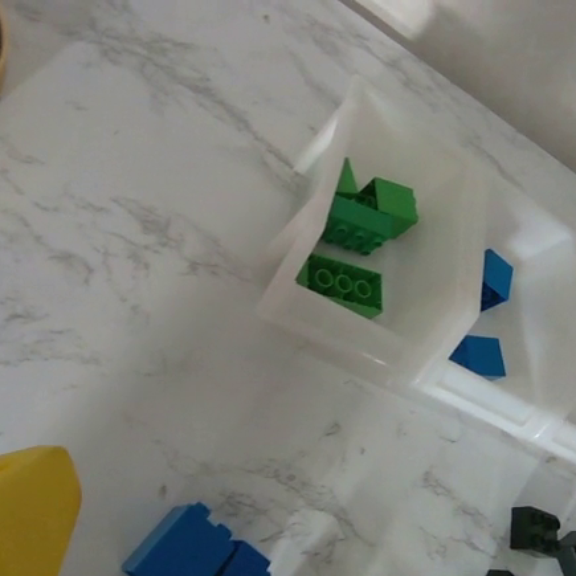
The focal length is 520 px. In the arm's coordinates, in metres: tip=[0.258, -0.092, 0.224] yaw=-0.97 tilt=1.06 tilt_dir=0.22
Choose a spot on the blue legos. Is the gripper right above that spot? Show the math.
Blue legos: at (193, 562)
Spot straight below the gripper: (104, 519)
Offset right in the image ≈ 0.038 m
Offset up in the image ≈ -0.019 m
Image right, in the arm's axes = (cos(yaw), sin(yaw)) = (cos(-0.97), sin(-0.97)) = (0.565, -0.825)
Image up, in the arm's axes = (-sin(yaw), cos(yaw)) = (0.825, 0.565)
Move = offset right · image right + offset up · image up = 0.038 · (0.565, -0.825) + (-0.019) · (0.825, 0.565) = (0.006, -0.042) m
Target = tip + move = (0.258, -0.092) + (0.006, -0.042) = (0.264, -0.134) m
Length of the move = √(0.006² + (-0.042)²) = 0.042 m
Lined up (within 0.02 m)? 0.042 ≥ 0.02, so no
